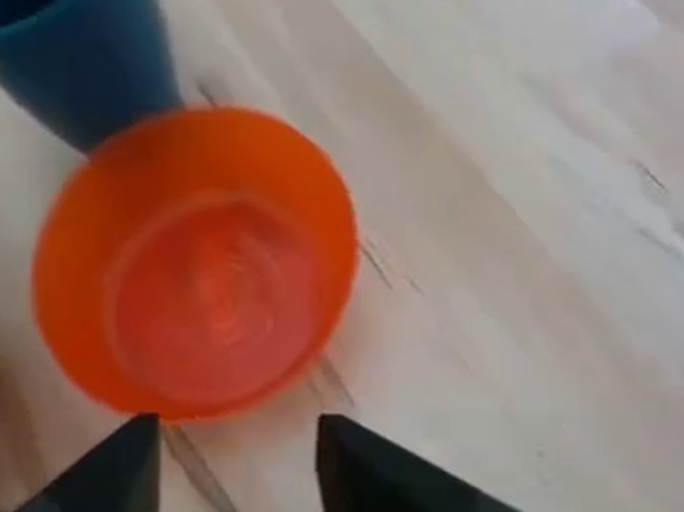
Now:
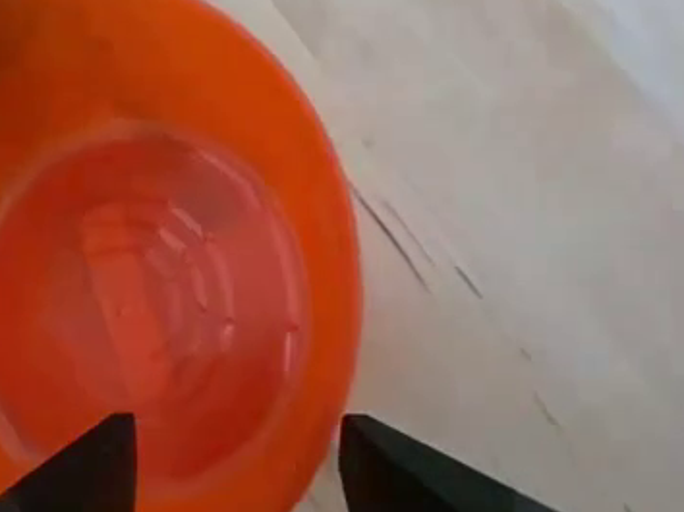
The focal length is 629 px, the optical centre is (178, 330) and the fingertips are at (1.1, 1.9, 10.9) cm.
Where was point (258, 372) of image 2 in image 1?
[286, 331]
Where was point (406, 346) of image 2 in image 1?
[375, 315]
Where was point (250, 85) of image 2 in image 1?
[301, 169]
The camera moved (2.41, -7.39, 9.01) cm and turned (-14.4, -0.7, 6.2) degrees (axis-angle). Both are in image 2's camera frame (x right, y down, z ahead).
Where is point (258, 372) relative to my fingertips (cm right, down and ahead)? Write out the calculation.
In image 1: (286, 331)
Lens distortion: small
Corrected for the turn = (286, 331) rotated by (14.4, 0.7, -6.2) degrees = (288, 157)
Shift in y = 157 - 372 = -215 px
Pixels from centre = 157 - 330 = -173 px
Depth = (focal length · move down - pixels from centre · move ahead) / shift = (629 · (-7.39) - (-173) · 9.01) / (-215) = (-4648.31 - (-1558.73)) / (-215) = -3089.58 / (-215) = 14.4 cm
Right of the camera = (x - centre x) · depth / focal length = (258 - 178) · 14.4 / 629 = 1.8 cm
Down from the camera = (y - centre y) · depth / focal length = (372 - 330) · 14.4 / 629 = 1.0 cm
From the fingertips = (right, down, depth) - fingertips = (1.8, 1.0, 14.4) - (1.1, 1.9, 10.9) = (0.7, -0.9, 3.5) cm
Between the fingers? no
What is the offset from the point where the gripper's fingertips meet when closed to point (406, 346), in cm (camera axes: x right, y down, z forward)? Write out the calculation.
In image 1: (375, 315)
Lens distortion: small
Corrected for the turn = (375, 315) rotated by (14.4, 0.7, -6.2) degrees = (380, 129)
Shift in y = 129 - 346 = -217 px
Pixels from centre = 129 - 330 = -201 px
Depth = (focal length · move down - pixels from centre · move ahead) / shift = (629 · (-7.39) - (-201) · 9.01) / (-217) = (-4648.31 - (-1811.01)) / (-217) = -2837.3 / (-217) = 13.1 cm
Right of the camera = (x - centre x) · depth / focal length = (406 - 178) · 13.1 / 629 = 4.7 cm
Down from the camera = (y - centre y) · depth / focal length = (346 - 330) · 13.1 / 629 = 0.3 cm
From the fingertips = (right, down, depth) - fingertips = (4.7, 0.3, 13.1) - (1.1, 1.9, 10.9) = (3.6, -1.6, 2.2) cm
Between the fingers? no
